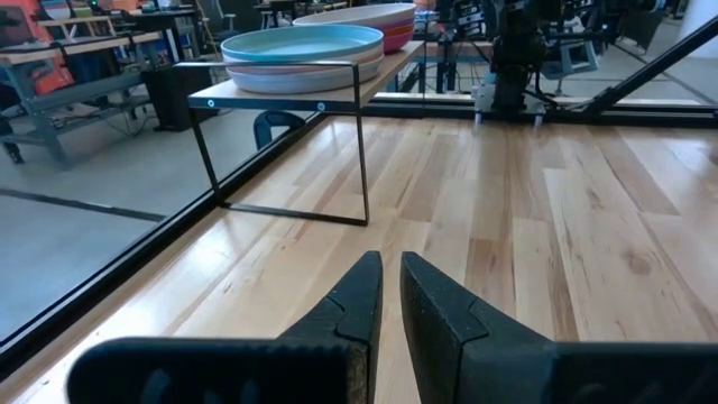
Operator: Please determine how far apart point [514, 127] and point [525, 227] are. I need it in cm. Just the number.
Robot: 33.1
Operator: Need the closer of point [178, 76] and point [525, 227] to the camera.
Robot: point [525, 227]
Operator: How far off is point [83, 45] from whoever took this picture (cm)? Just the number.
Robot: 299.1
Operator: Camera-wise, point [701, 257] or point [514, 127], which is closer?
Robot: point [701, 257]
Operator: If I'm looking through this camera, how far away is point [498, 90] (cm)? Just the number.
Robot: 68.4
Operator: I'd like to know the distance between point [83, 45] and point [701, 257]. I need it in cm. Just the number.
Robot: 398.5
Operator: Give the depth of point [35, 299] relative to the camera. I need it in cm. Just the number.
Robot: 161.8
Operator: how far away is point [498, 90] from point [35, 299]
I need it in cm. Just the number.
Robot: 206.4
